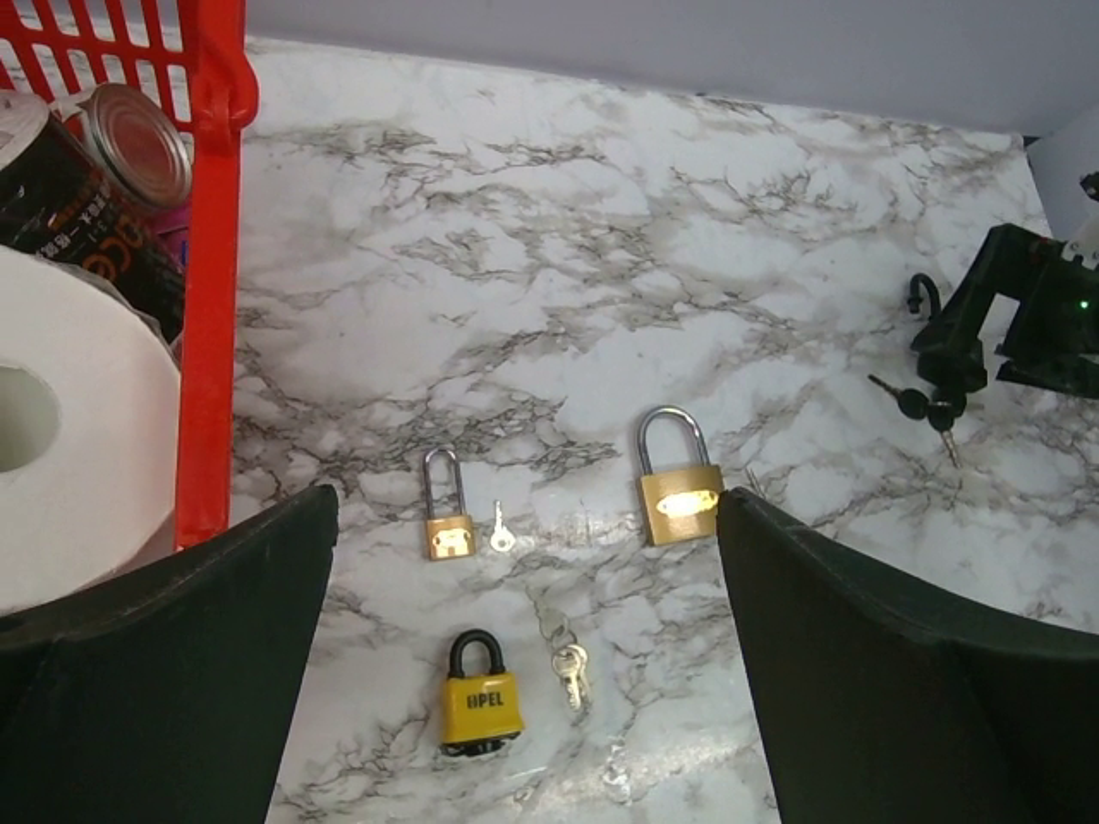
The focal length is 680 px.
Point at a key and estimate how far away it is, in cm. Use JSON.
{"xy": [502, 541], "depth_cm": 45.2}
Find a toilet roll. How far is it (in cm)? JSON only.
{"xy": [90, 385], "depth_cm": 20.1}
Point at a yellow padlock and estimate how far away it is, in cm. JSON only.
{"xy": [449, 533], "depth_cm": 43.4}
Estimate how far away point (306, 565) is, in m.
0.133
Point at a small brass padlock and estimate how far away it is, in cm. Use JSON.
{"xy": [680, 496], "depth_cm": 48.4}
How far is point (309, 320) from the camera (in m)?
0.450
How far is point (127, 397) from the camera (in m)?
0.208
